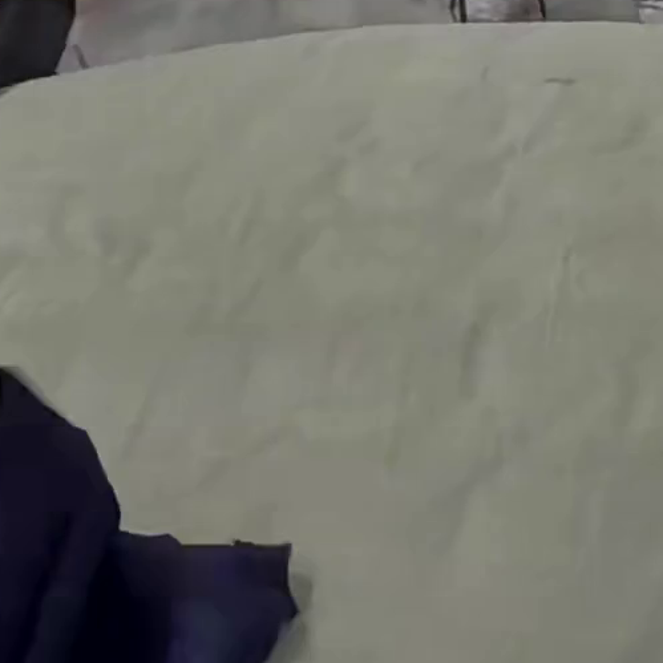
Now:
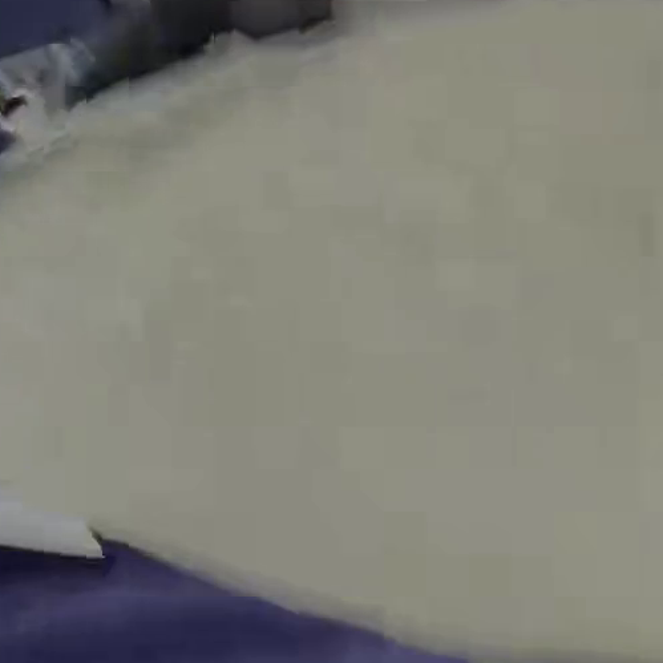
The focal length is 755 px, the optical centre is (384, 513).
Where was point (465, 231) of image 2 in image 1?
[36, 254]
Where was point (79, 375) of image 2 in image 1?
out of view
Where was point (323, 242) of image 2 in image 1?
out of view
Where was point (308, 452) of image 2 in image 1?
out of view
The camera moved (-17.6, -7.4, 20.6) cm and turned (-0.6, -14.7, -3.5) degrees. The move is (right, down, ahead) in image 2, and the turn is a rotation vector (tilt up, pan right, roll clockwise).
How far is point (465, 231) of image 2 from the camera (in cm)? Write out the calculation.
In image 1: (36, 254)
Lens distortion: too large to triangulate
Depth: about 42.8 cm
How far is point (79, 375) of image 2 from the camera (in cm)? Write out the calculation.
In image 1: out of view, so can't triangulate
Depth: about 43.8 cm
